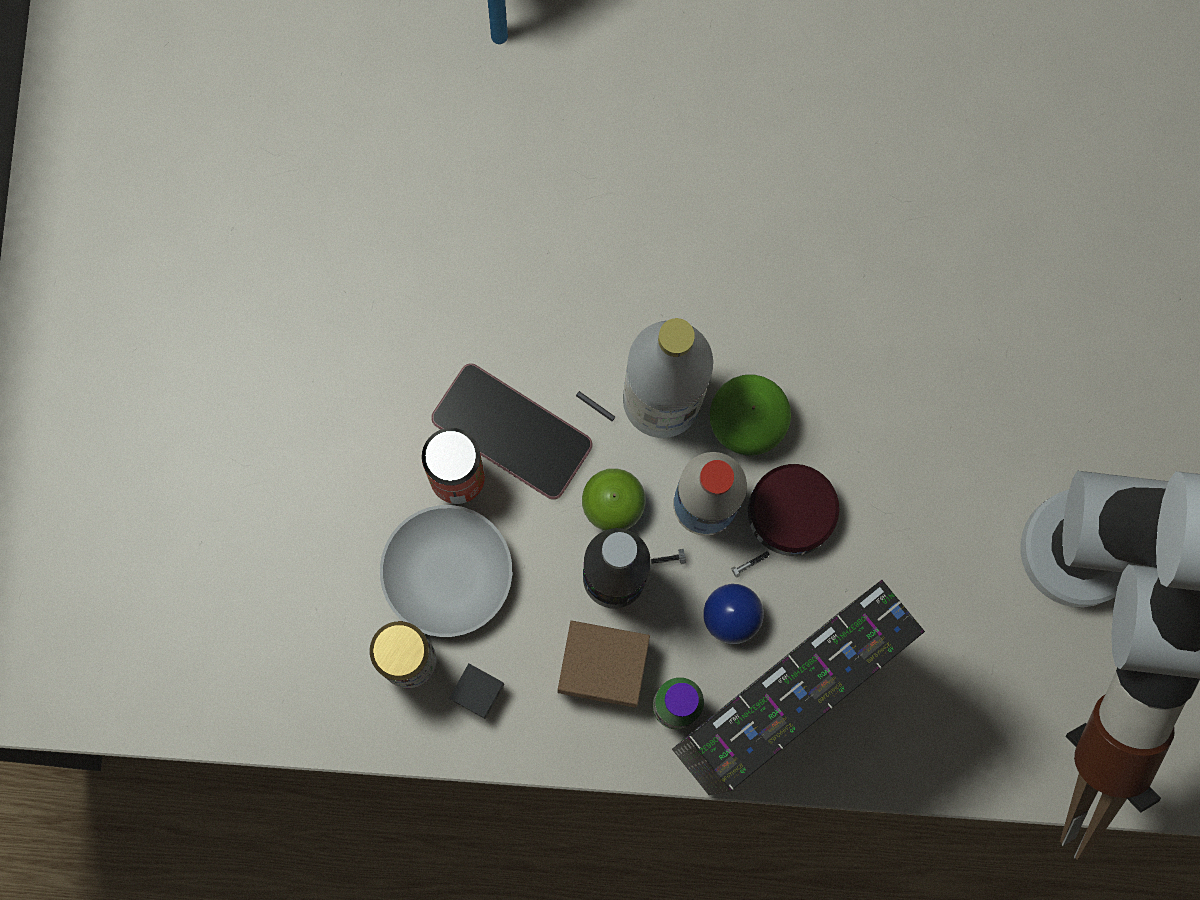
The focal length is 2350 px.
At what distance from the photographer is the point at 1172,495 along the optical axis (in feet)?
5.610

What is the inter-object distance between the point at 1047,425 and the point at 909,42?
1.330 ft

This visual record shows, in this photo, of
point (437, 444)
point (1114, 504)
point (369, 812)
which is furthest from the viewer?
point (369, 812)

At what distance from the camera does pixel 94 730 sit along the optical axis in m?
2.211

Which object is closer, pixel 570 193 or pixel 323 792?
pixel 570 193

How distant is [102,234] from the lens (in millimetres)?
2286

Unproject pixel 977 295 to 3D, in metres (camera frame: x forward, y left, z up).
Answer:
(2.289, -0.368, 0.151)

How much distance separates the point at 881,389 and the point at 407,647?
21.02 inches

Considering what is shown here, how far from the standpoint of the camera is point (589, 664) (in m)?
2.170

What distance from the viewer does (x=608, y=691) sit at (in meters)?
2.166

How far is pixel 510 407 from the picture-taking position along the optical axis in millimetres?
2257

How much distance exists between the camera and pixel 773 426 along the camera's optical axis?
2.201 meters

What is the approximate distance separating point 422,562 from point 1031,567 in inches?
22.73

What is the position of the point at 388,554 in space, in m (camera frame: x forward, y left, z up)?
(2.214, 0.200, -0.099)

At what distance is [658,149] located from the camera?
7.571ft

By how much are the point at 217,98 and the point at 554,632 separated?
0.622m

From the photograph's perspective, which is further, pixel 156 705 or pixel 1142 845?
pixel 1142 845
